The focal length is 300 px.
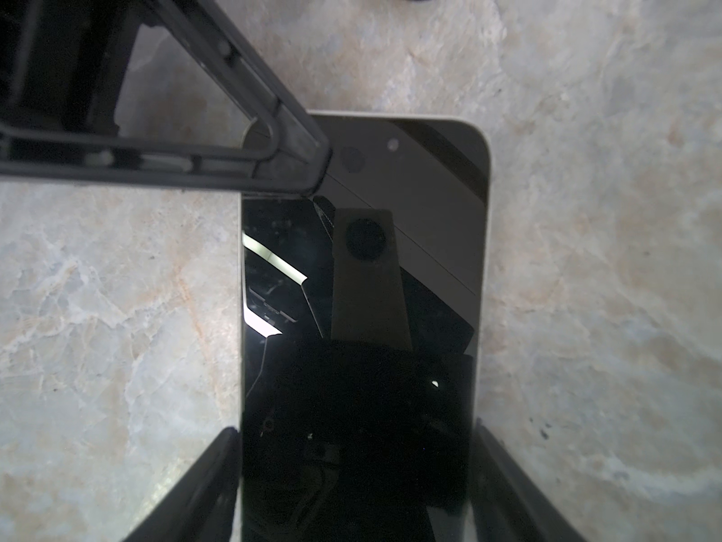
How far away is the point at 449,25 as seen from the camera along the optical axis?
0.10 metres

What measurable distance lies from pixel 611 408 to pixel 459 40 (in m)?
0.12

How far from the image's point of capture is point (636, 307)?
9.6 cm

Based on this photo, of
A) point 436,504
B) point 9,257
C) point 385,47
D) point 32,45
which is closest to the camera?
point 32,45

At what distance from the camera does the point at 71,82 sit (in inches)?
2.97

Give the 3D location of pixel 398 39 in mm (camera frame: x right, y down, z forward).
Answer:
(13, -76, 108)

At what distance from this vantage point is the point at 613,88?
9.8 cm

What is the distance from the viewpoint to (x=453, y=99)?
0.10 m

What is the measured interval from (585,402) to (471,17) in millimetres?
124

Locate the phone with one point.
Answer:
(364, 305)

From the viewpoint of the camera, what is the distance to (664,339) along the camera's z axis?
0.309ft

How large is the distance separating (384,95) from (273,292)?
7.5 centimetres

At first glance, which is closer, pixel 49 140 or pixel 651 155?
pixel 49 140

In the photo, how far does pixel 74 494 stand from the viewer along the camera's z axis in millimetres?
121

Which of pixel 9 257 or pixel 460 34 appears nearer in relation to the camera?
pixel 460 34

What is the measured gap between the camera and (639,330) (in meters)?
0.10

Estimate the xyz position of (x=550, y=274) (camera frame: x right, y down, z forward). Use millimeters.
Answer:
(61, 1, 99)

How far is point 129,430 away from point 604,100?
0.665 feet
